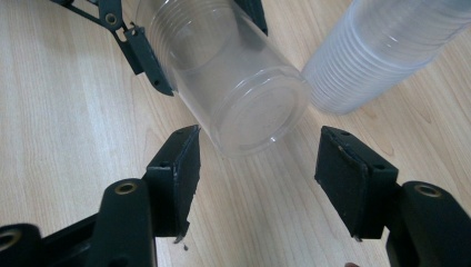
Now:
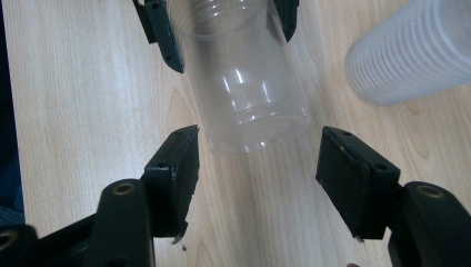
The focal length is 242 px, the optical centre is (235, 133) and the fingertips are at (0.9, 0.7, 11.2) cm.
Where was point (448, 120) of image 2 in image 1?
[403, 119]
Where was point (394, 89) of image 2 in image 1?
[349, 97]
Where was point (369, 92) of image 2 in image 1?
[327, 104]
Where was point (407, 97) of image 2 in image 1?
[361, 103]
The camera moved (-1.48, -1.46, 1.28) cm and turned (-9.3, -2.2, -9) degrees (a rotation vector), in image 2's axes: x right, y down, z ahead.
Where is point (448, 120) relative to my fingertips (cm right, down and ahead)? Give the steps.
Match in image 1: (403, 119)
Lens distortion: small
Without the rotation = (403, 119) rotated by (9.3, 2.2, 9) degrees = (423, 107)
Disparity in x = 423 - 448 = -25 px
Pixels from centre = 423 - 235 = 188 px
Depth = (focal length · move right - pixels from centre · move ahead) / disparity = (242 · (-1.48) - 188 · 1.28) / (-25) = (-358.16 - 240.64) / (-25) = -598.8 / (-25) = 24.0 cm
Right of the camera ≈ 21.3 cm
Down from the camera ≈ -1.2 cm
Offset = (right, down, depth) - fingertips = (21.3, -1.2, 24.0) - (0.9, 0.7, 11.2) = (20.4, -1.9, 12.8) cm
Between the fingers? no
